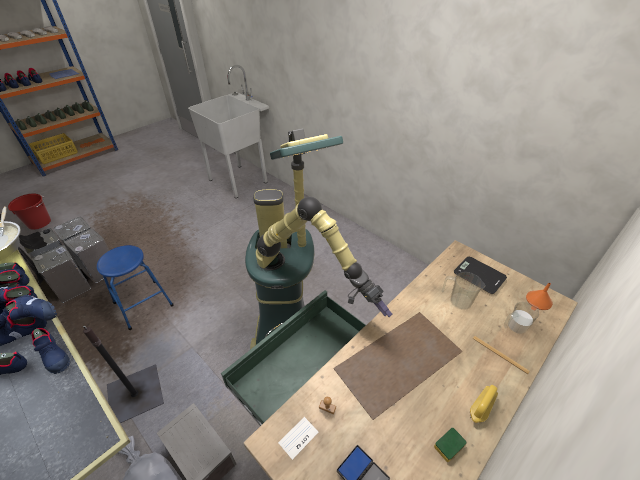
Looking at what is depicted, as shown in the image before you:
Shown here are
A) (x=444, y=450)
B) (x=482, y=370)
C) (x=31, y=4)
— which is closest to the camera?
(x=444, y=450)

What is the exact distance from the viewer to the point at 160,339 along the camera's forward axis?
8.688 feet

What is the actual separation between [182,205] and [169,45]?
2.013m

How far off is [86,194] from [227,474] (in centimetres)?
340.5

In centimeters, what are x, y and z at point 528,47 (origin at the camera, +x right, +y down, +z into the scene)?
(108.6, -100.3, 189.9)

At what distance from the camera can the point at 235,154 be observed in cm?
467.4

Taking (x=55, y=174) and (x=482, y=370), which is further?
(x=55, y=174)

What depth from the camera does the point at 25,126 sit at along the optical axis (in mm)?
4047

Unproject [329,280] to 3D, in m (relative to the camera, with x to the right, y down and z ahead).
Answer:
(0.080, 0.340, 3.062)

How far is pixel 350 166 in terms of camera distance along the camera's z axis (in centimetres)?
328.3

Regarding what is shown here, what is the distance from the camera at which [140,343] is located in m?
2.625

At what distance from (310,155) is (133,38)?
10.190ft

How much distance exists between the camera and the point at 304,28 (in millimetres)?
2887

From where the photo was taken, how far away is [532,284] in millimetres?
1834

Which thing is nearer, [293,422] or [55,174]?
[293,422]

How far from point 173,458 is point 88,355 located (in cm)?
113.4

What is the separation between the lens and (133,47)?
4751mm

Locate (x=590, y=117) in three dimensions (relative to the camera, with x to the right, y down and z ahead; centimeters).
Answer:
(137.8, -62.4, 185.7)

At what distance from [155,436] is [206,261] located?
145.5cm

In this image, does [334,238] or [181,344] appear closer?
[334,238]

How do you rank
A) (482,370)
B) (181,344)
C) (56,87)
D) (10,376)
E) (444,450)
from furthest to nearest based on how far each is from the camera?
(56,87) > (181,344) > (10,376) > (482,370) > (444,450)

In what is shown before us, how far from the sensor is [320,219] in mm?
1442

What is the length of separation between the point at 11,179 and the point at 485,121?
5054mm
